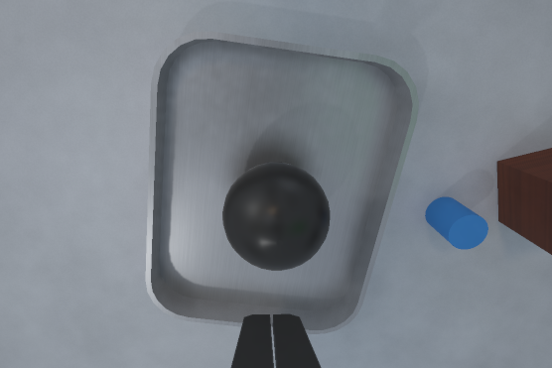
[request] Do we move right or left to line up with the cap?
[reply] right
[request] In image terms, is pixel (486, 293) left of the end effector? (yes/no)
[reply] no
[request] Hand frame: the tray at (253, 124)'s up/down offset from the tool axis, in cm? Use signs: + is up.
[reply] 3.8
